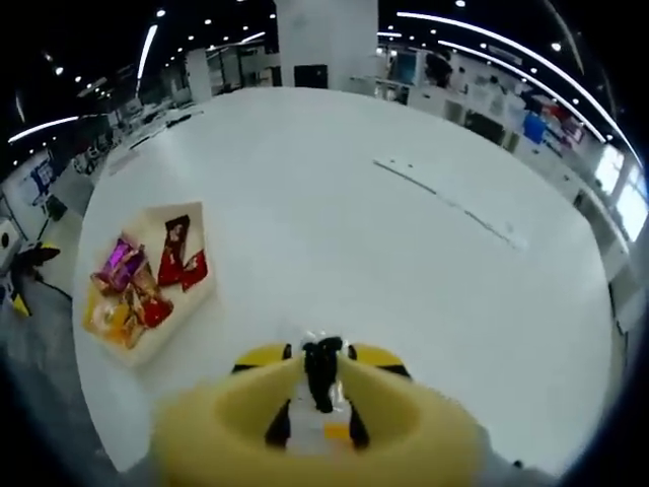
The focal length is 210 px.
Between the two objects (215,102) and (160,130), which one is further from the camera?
(215,102)

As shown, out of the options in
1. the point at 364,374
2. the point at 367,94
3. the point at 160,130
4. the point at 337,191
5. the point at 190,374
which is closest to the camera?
the point at 364,374

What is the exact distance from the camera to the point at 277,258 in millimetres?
214

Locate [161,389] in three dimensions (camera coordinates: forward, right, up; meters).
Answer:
(0.121, -0.144, -0.127)

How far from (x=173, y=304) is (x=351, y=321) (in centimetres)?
17.3

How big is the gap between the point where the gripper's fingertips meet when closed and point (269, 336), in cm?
6.6

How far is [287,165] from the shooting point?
0.334 meters

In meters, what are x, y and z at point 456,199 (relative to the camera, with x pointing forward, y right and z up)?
(0.278, 0.214, 0.078)

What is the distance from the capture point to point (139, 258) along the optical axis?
0.629 feet

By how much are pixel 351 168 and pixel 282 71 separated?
3.248m

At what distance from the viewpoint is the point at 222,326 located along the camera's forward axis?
6.60 inches

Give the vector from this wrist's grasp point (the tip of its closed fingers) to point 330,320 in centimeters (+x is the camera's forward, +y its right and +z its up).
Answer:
(4.5, -0.3, -0.4)

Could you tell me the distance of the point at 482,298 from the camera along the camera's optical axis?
17.4cm

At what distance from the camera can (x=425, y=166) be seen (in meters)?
0.337

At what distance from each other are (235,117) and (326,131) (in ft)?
1.321

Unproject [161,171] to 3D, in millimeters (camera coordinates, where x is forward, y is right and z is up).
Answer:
(375, -371, 182)

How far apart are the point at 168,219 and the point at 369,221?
0.870 feet

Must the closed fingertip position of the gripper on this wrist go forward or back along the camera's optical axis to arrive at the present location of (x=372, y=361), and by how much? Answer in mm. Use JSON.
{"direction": "back", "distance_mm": 52}

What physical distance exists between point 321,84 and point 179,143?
2.313m

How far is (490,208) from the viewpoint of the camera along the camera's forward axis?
26.8 centimetres

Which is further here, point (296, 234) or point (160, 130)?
point (160, 130)

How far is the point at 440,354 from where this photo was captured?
0.477 ft

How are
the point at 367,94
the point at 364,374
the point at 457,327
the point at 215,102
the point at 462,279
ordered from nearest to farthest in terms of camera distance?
the point at 364,374, the point at 457,327, the point at 462,279, the point at 215,102, the point at 367,94

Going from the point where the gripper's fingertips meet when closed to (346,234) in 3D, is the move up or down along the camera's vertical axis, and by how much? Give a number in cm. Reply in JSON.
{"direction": "up", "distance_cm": 7.1}

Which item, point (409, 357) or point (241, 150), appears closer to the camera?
point (409, 357)

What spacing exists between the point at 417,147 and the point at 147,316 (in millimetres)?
537

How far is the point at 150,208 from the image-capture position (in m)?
0.231
